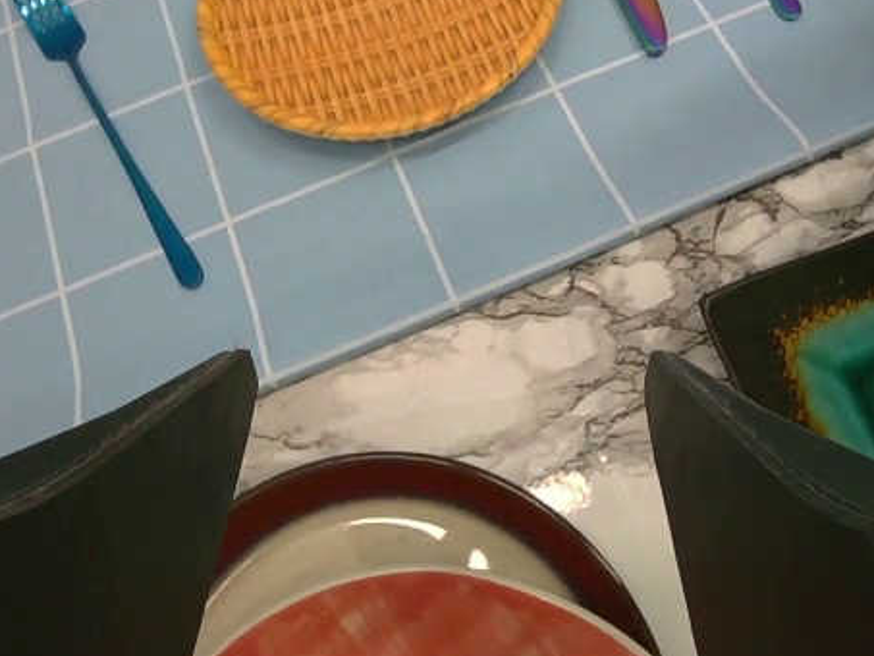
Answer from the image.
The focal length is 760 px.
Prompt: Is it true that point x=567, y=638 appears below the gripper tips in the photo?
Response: yes

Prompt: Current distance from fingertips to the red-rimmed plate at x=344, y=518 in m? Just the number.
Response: 0.159

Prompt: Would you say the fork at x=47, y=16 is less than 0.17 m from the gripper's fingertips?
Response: no

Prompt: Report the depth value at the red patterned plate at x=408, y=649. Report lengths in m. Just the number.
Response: 0.248

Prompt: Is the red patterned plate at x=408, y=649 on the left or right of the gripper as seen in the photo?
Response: left

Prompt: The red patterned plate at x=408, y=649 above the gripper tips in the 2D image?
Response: no

